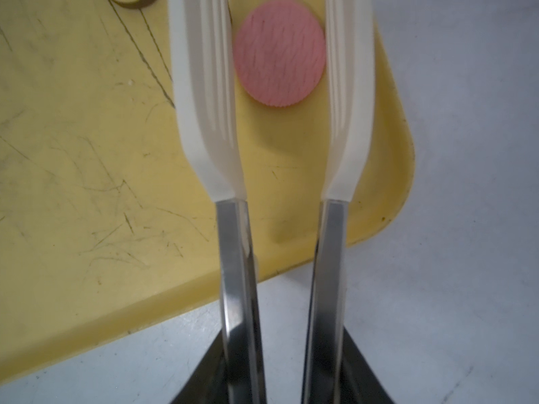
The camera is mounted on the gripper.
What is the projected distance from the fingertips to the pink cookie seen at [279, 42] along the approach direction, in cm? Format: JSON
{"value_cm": 5.4}
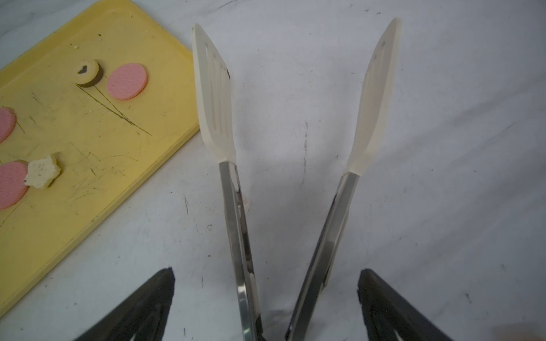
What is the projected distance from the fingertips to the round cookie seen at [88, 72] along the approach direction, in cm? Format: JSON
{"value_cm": 16.5}
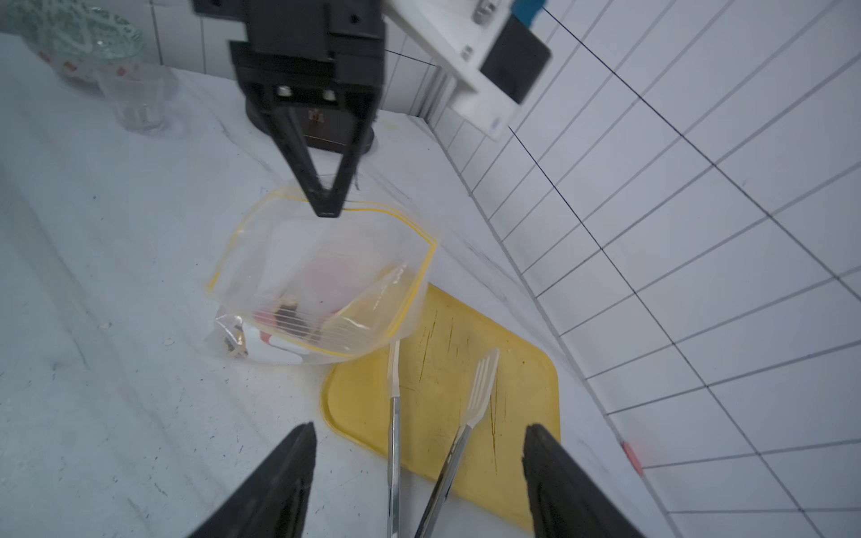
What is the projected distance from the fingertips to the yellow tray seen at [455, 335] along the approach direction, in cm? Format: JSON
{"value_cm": 28.3}
